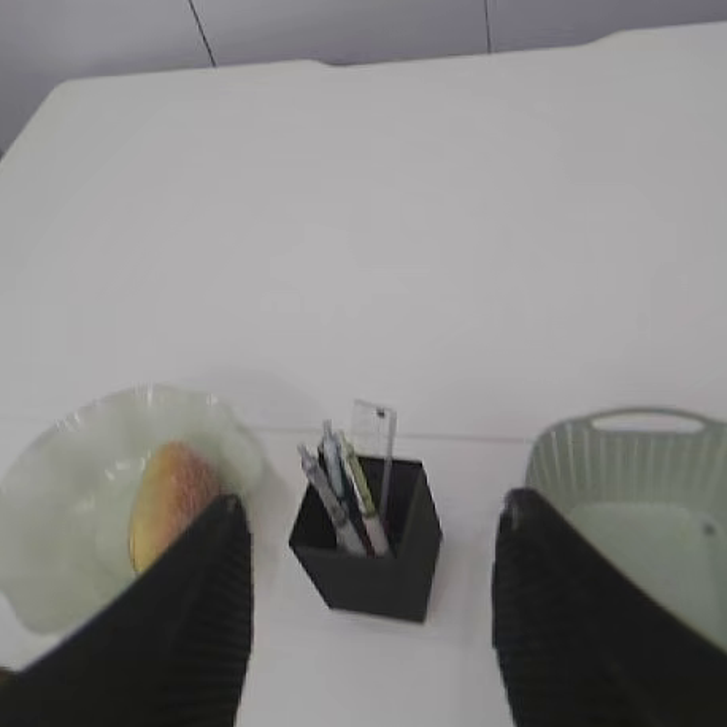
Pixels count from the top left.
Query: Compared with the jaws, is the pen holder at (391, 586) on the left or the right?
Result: Right.
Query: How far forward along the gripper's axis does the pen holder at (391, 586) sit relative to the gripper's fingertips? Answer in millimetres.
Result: 295mm.
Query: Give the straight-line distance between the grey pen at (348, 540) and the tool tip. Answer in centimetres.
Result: 41.0cm.
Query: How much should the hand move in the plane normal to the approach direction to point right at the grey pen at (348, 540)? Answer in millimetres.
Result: 7mm to the left and 256mm down.
